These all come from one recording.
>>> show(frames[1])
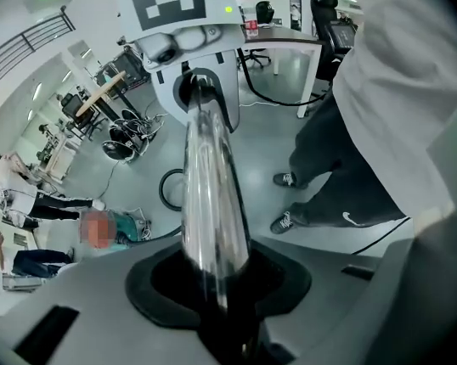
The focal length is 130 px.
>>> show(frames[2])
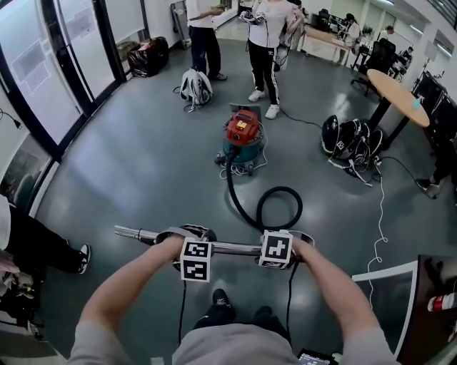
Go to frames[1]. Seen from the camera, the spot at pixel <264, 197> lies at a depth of 942 mm.
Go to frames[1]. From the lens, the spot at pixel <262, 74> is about 1632 mm away.
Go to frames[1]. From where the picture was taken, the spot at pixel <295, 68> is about 1618 mm away.
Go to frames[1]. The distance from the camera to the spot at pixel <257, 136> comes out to 1163 mm.
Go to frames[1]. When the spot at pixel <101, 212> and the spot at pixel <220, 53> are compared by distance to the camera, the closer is the spot at pixel <220, 53>.
